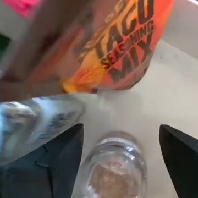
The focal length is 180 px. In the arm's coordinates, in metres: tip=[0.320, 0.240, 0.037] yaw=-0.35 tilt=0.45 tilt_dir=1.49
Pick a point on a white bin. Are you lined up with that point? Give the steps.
White bin: at (191, 82)
Spot straight below the gripper: (122, 127)
Error right in the image ≈ 0.057 m
Error up in the image ≈ 0.038 m
Image right, in the arm's axes = (cos(yaw), sin(yaw)) = (cos(-0.35), sin(-0.35)) = (0.939, -0.343)
Image up, in the arm's axes = (-sin(yaw), cos(yaw)) = (0.343, 0.939)
Move = error right * image right + error up * image up = 0.057 * (0.939, -0.343) + 0.038 * (0.343, 0.939) = (0.067, 0.016) m
Target = tip + move = (0.320, 0.240) + (0.067, 0.016) = (0.387, 0.256) m
Length of the move = sqrt(0.067^2 + 0.016^2) = 0.069 m
Lined up (within 0.02 m)? 0.069 >= 0.02, so no
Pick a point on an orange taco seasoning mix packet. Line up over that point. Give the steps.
Orange taco seasoning mix packet: at (108, 49)
Spot straight below the gripper: (122, 127)
Error right in the image ≈ -0.004 m
Error up in the image ≈ 0.040 m
Image right, in the arm's axes = (cos(yaw), sin(yaw)) = (cos(-0.35), sin(-0.35)) = (0.939, -0.343)
Image up, in the arm's axes = (-sin(yaw), cos(yaw)) = (0.343, 0.939)
Move = error right * image right + error up * image up = -0.004 * (0.939, -0.343) + 0.040 * (0.343, 0.939) = (0.010, 0.039) m
Target = tip + move = (0.320, 0.240) + (0.010, 0.039) = (0.330, 0.279) m
Length of the move = sqrt(0.010^2 + 0.039^2) = 0.040 m
Lined up already (within 0.02 m)? 0.040 >= 0.02, so no
